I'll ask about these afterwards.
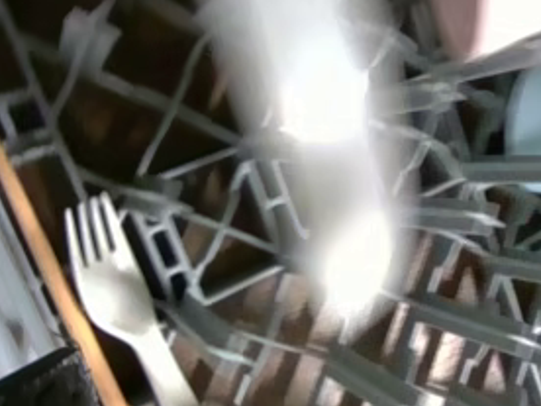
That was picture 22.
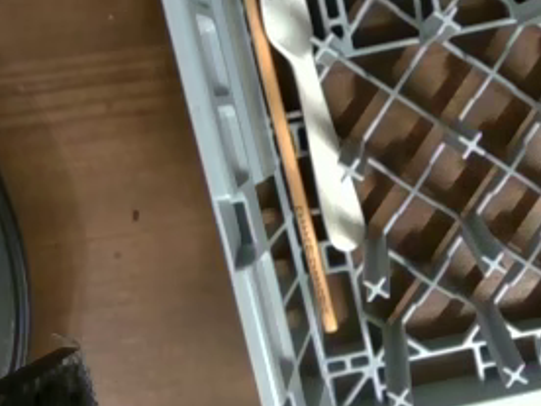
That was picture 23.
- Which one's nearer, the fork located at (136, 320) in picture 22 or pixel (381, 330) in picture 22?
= fork located at (136, 320) in picture 22
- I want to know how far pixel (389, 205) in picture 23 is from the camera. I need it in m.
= 0.361
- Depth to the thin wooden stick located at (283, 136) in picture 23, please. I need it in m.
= 0.340
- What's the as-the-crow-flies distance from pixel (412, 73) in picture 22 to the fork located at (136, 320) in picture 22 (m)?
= 0.167
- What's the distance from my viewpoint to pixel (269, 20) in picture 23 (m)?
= 0.326
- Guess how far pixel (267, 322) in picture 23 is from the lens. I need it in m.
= 0.289
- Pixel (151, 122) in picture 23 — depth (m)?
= 0.379
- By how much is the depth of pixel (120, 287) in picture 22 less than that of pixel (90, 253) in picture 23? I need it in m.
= 0.141
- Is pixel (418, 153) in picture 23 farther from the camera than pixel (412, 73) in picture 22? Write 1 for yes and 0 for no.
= 1
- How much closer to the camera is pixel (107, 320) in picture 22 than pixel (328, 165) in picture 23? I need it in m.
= 0.079
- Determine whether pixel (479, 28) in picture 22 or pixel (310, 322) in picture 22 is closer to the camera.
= pixel (479, 28) in picture 22
